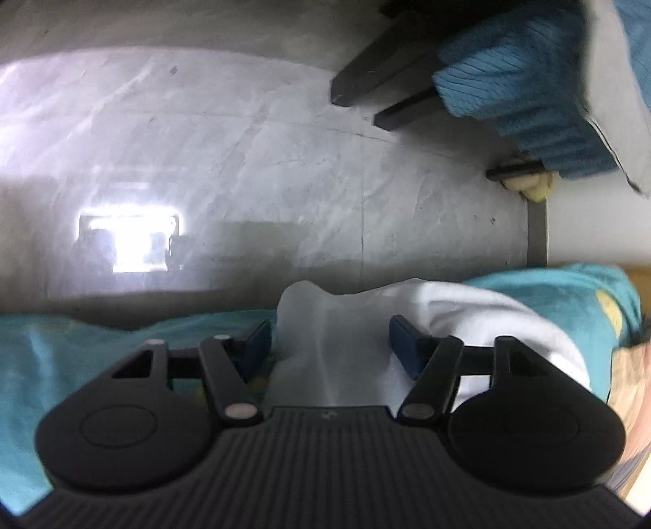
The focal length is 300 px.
As far as I can tell, the surface at [293, 47] is 0.446 m from the camera.
The z-distance from the camera to the surface at [492, 235] is 0.683 m.
The surface at [233, 77] lies at roughly 0.408 m from the camera.
Between the surface at [226, 51] and the surface at [574, 202], the one that lies farther from the camera is the surface at [574, 202].
